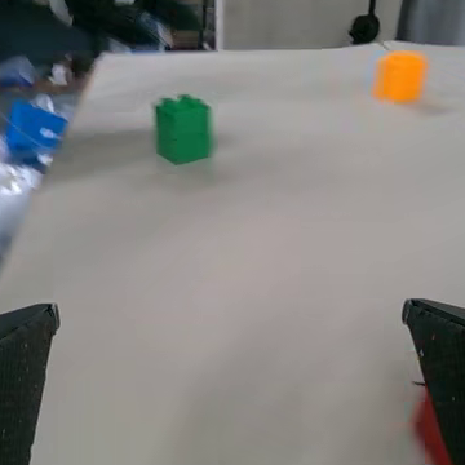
In a mirrored copy of the camera image, which side of the orange-yellow block at (401,74) would the green block at (182,119) appear on: left or right?
Options: right | left

right

Suppose the green block at (182,119) stays put and the orange-yellow block at (401,74) gets nudged toward it. Seen from the camera, does the orange-yellow block at (401,74) slide right or left?
Options: right | left

left

